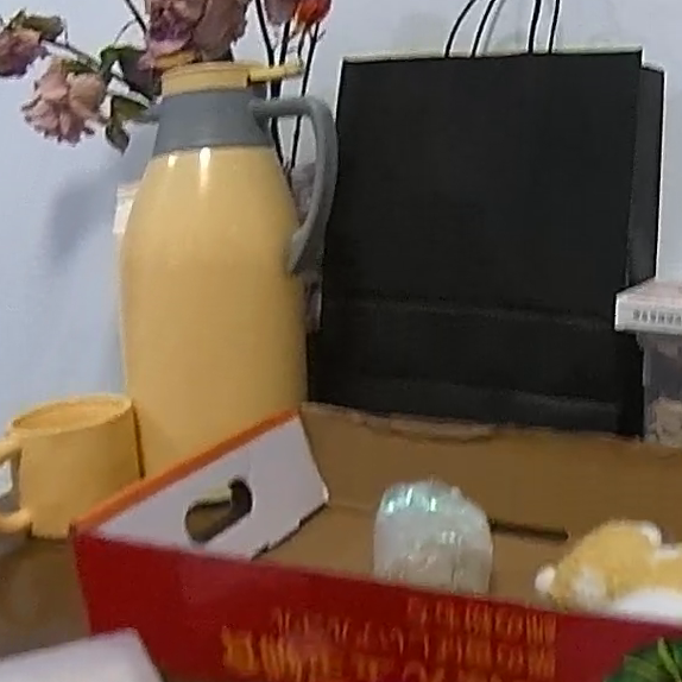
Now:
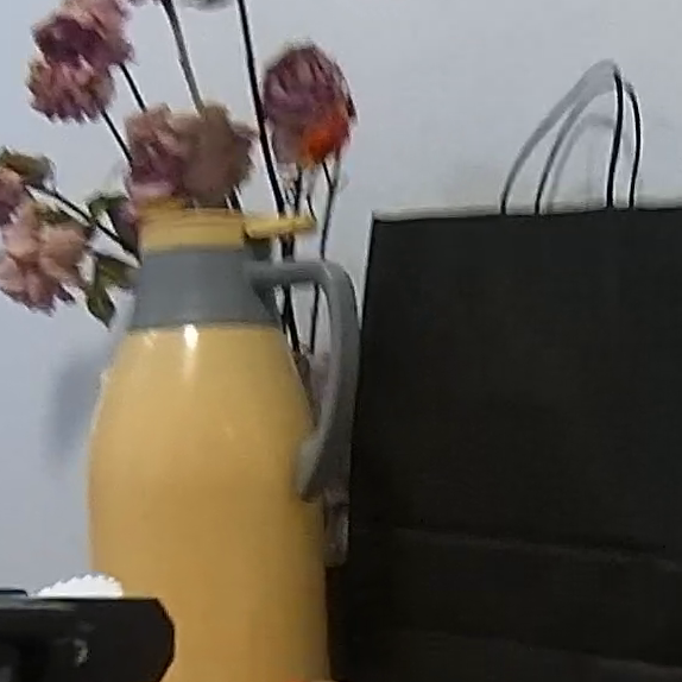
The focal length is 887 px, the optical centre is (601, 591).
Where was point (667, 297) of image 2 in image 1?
[571, 122]
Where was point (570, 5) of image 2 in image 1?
out of view
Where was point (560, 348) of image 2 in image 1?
[489, 160]
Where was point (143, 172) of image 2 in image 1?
[160, 31]
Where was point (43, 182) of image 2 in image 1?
[56, 38]
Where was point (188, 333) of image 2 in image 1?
[203, 154]
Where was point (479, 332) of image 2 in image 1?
[426, 148]
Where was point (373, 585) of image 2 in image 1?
[340, 346]
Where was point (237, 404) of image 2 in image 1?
[242, 205]
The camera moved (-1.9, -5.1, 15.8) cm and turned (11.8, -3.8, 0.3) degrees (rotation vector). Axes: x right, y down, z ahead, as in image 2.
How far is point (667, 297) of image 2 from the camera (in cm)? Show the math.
Match in image 1: (571, 122)
Lens distortion: too large to triangulate
Depth ~ 46.8 cm
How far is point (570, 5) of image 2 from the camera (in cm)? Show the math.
Match in image 1: out of view, so can't triangulate
Depth ~ 54.7 cm
